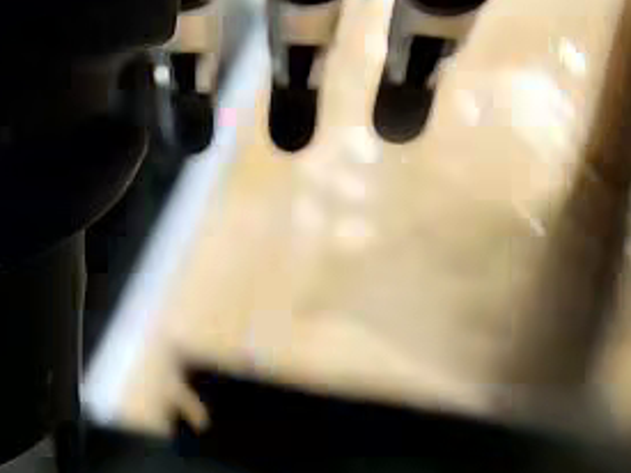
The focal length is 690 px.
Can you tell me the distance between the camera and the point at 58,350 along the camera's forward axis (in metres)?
0.07

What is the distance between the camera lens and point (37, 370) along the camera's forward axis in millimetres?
64

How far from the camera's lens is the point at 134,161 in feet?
0.21

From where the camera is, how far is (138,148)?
6.6 centimetres

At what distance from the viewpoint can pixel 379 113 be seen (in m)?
0.17

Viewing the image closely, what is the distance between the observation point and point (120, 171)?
62mm
